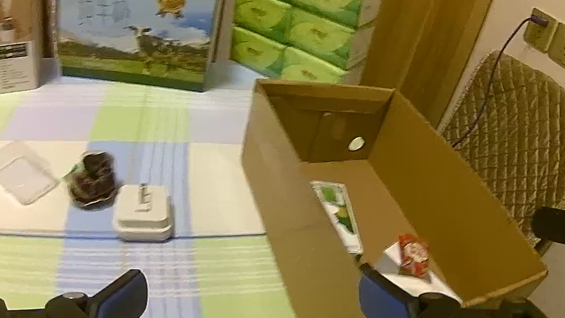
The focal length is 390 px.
Q: Work out whether the white product box at (1,35) or the dark wrapped snack at (91,181) is the more distant one.
A: white product box
Q: Work out whether the white square case at (143,212) or the open cardboard box at (315,267) is the more distant one.
A: white square case
Q: To grasp the white square case at (143,212), what opening width is needed, in m? Just the number.
A: 0.065
Q: How far is the red-and-white packet at (412,255) from me, looking through this camera, in m? Just the number.
A: 0.383
